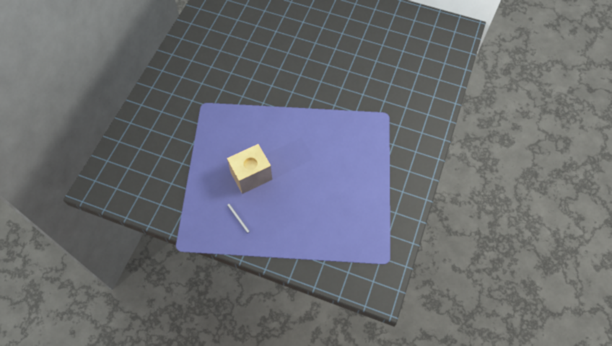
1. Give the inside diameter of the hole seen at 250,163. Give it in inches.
approx. 1 inch
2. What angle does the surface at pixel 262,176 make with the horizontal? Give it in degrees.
approx. 90°
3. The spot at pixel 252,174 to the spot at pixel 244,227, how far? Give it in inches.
approx. 4 inches
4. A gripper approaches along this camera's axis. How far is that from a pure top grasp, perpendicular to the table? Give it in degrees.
approx. 27°
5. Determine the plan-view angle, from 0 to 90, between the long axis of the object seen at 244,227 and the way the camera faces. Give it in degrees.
approx. 37°
